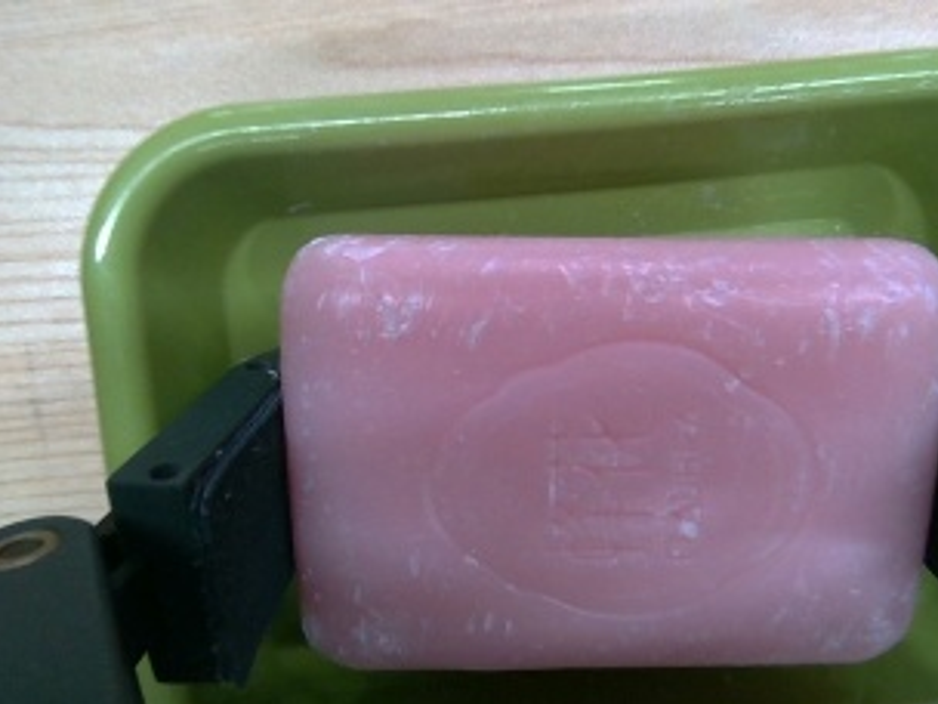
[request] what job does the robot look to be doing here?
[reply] Picking or placing a bar of soap
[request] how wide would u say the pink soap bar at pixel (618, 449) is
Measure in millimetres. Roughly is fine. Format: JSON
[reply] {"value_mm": 48}
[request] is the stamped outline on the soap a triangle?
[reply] No, the stamped outline is an oval.
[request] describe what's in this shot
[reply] A pink bar with an oval stamp on its face sits between dark gripper jaws over a green tray on a light wooden surface.
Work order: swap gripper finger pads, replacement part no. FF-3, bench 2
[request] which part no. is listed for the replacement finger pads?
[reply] The replacement part number is FF-3.
